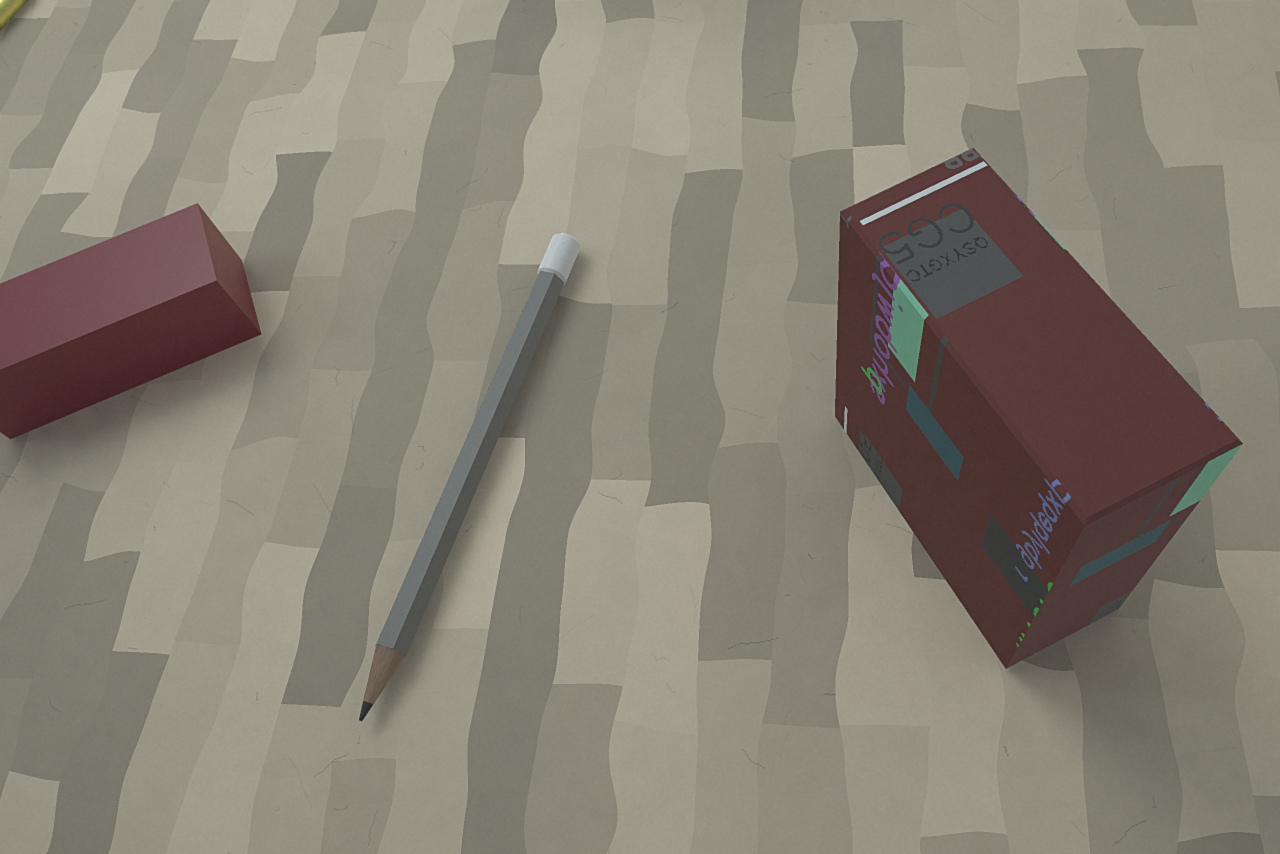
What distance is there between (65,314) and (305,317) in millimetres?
62

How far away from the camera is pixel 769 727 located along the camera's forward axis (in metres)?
0.23

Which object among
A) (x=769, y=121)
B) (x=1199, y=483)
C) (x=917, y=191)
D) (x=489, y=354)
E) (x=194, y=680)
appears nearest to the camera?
(x=1199, y=483)

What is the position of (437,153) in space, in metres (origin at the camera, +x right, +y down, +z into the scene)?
(-0.063, -0.085, 0.329)

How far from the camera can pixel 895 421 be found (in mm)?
221

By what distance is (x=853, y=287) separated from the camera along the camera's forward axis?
208mm

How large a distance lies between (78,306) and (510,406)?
12.1 centimetres

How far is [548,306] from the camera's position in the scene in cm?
28.7

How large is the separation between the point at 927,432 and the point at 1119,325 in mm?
43

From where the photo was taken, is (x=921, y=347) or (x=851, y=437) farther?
(x=851, y=437)

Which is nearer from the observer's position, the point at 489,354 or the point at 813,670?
the point at 813,670

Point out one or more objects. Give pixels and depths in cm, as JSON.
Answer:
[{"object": "box", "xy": [1011, 406], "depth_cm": 17.1}]

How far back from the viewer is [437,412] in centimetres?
28.3

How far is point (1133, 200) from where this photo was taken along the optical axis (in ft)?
0.93

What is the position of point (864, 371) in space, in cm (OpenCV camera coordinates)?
(4.8, -1.2, 22.5)

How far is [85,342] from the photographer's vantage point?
28.2 cm

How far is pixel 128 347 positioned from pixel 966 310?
0.736 feet

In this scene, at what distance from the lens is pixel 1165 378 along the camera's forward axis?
16.9cm
